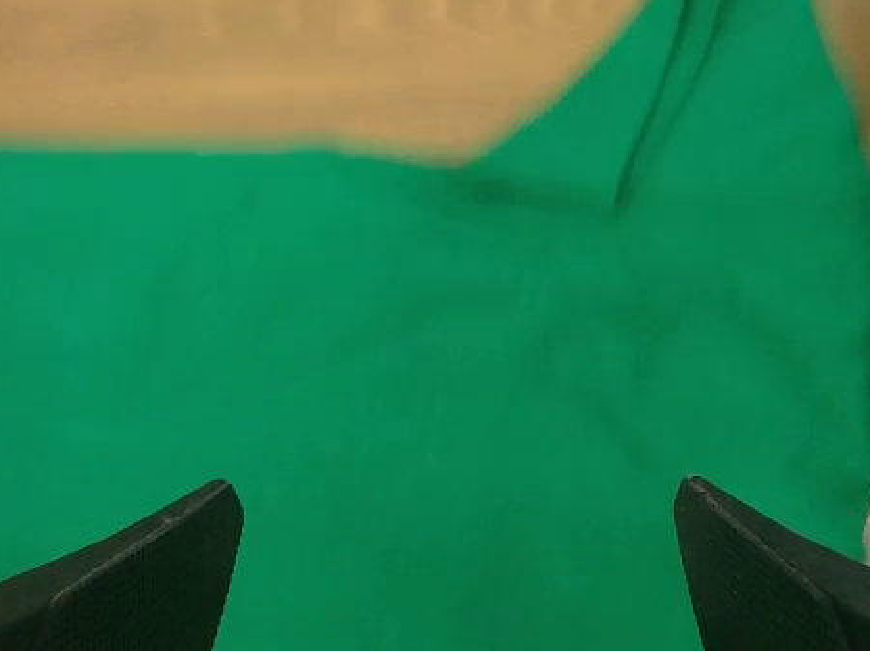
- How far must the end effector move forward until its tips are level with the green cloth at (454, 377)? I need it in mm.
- Approx. 139 millimeters
